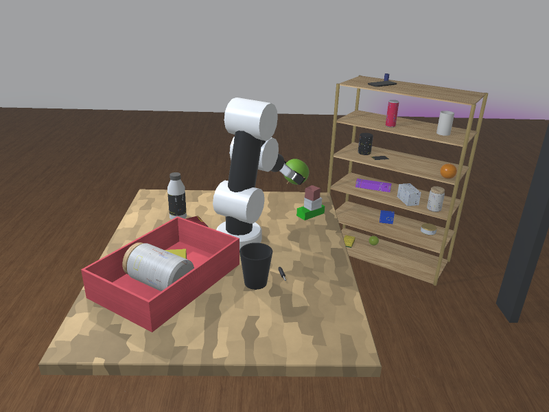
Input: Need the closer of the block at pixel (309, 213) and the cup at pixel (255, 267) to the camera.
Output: cup
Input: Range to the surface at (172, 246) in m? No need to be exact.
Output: 1.24
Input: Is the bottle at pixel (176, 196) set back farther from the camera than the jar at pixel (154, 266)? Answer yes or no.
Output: Yes
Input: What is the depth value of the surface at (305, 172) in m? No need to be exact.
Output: 1.47
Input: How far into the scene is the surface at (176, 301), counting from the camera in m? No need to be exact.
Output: 0.99
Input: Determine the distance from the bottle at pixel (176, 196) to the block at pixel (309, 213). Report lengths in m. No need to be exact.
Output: 0.39
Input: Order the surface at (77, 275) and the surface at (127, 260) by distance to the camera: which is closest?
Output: surface at (127, 260)
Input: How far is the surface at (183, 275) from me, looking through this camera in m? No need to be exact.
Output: 1.03
